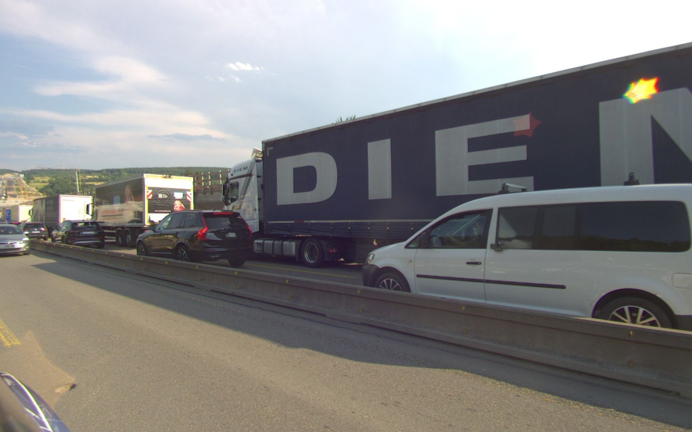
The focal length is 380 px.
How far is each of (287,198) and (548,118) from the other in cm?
738

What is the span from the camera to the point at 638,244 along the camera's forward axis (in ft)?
12.9

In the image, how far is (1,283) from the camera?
9.23 m

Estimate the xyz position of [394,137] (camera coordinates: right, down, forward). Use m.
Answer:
(1.18, -1.87, 9.32)

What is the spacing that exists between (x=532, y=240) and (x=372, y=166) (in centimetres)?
560

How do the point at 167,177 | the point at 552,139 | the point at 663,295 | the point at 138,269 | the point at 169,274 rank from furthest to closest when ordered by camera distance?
the point at 167,177 > the point at 138,269 > the point at 169,274 > the point at 552,139 > the point at 663,295

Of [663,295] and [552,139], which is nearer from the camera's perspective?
[663,295]

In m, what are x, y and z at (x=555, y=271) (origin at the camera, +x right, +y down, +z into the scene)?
(2.39, 0.62, 4.41)

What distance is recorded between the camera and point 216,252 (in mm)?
9891

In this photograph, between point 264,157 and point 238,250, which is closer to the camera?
point 238,250

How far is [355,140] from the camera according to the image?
1010 centimetres

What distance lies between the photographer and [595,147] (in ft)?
22.1

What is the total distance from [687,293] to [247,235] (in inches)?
357

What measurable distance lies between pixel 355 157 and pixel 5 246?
17590 millimetres

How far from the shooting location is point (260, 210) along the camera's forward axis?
1289 cm

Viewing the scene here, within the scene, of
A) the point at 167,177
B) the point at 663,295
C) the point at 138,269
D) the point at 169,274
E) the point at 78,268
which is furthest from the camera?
the point at 167,177

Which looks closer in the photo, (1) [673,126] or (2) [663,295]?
(2) [663,295]

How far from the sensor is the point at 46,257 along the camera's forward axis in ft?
54.6

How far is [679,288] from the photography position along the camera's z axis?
374cm

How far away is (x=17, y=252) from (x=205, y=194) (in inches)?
544

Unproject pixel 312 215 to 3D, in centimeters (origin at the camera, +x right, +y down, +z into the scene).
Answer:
(-99, -2, 1105)

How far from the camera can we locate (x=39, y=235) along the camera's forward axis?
2859cm

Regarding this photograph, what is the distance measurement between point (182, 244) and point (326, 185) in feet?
14.3
